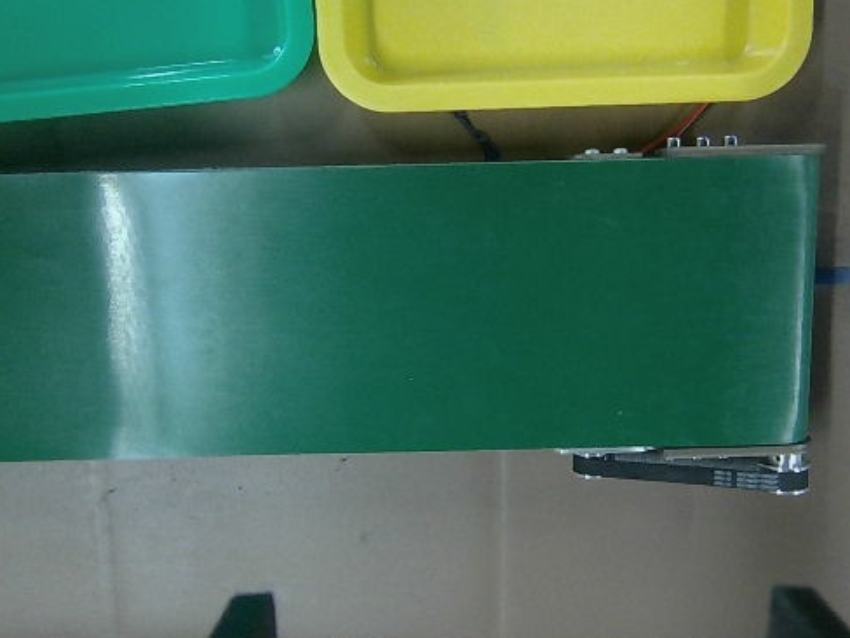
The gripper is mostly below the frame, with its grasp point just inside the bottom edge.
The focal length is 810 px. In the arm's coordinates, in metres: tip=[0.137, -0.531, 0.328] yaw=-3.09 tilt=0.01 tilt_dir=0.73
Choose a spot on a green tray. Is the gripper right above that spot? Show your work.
Green tray: pixel (74, 6)
Going straight down, the gripper lands at: (487, 378)
Error right in the image ≈ -0.229 m
Error up in the image ≈ 0.205 m
Image right, in the arm's axes = (cos(yaw), sin(yaw)) = (cos(-3.09), sin(-3.09)) = (-0.999, -0.052)
Image up, in the arm's axes = (-sin(yaw), cos(yaw)) = (0.052, -0.999)
Move = error right · image right + error up · image up = -0.229 · (-0.999, -0.052) + 0.205 · (0.052, -0.999) = (0.239, -0.193) m
Target = tip + move = (0.137, -0.531) + (0.239, -0.193) = (0.376, -0.724) m
Length of the move = √(0.239² + (-0.193)²) = 0.307 m
Lined up (within 0.02 m)? 0.307 ≥ 0.02, so no
